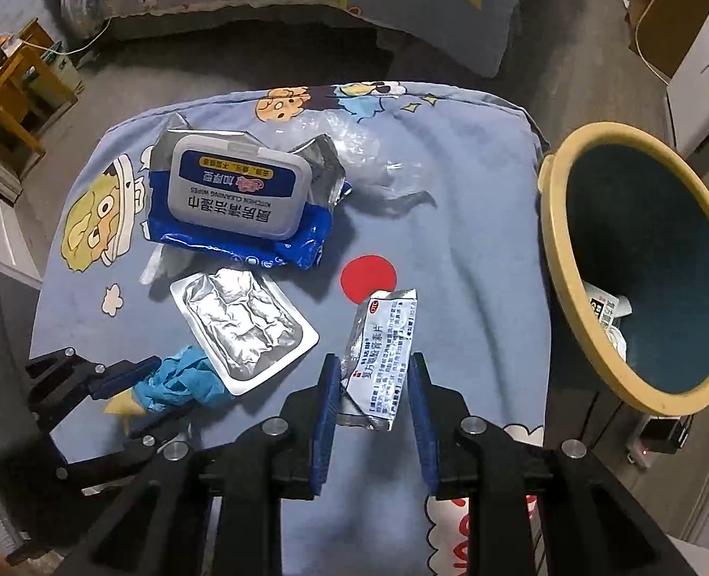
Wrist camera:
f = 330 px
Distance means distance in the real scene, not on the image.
[request] distance from point (321,216) to point (640,408)? A rough figure will do.
[reply] Roughly 26 centimeters
[request] What's the depth to point (640,408)? A rough figure will do.
[reply] Roughly 14 centimeters
[request] Checking: how far is point (96,305) from my camera right now? A rough figure will do.
[reply] Roughly 24 centimeters
[request] How far back from the lens is point (100,238)? A rough figure will do.
[reply] Roughly 26 centimeters
